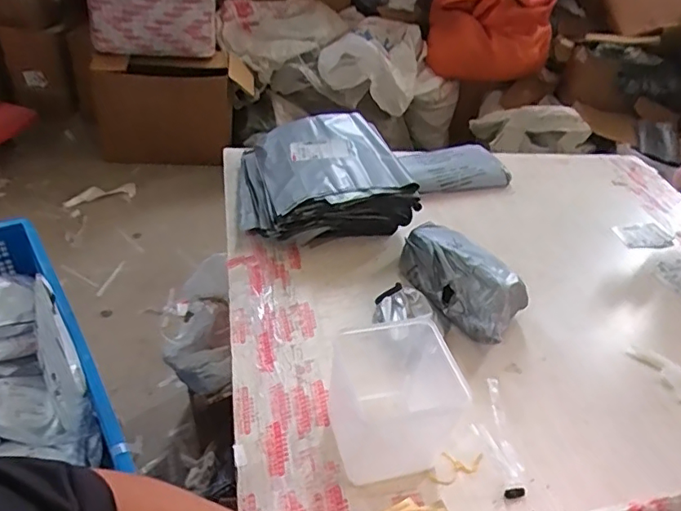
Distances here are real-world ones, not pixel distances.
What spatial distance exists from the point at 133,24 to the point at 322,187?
1912 mm

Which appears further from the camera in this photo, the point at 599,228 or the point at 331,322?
the point at 599,228

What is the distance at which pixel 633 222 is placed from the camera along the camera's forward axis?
4.228 feet

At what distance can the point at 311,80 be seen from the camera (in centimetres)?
264.4

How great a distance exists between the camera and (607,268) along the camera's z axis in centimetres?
114.4

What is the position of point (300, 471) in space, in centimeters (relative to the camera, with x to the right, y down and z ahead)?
(-5.3, 28.9, 72.8)

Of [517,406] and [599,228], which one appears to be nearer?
[517,406]

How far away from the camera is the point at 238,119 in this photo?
262.3 centimetres

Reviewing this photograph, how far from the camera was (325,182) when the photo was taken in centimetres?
103.6

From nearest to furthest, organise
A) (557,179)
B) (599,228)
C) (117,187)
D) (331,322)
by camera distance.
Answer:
(331,322) → (599,228) → (557,179) → (117,187)

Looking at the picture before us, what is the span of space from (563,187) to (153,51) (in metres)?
1.849

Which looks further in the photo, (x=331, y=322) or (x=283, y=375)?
(x=331, y=322)

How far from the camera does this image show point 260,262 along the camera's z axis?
3.397 feet

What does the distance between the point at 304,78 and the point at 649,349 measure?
208.2 centimetres

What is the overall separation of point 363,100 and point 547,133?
2.791ft

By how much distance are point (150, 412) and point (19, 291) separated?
53.6 centimetres

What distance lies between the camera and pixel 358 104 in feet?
8.551

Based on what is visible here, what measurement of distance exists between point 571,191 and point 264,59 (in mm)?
1744

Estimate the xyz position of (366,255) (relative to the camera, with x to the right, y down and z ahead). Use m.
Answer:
(0.051, 0.001, 1.070)

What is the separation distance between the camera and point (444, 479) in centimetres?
74.5

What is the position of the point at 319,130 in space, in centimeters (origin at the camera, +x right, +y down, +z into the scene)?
(-4.6, -27.8, 120.9)

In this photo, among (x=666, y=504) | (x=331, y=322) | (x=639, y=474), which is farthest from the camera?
(x=331, y=322)

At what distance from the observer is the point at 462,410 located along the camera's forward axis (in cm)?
64.6
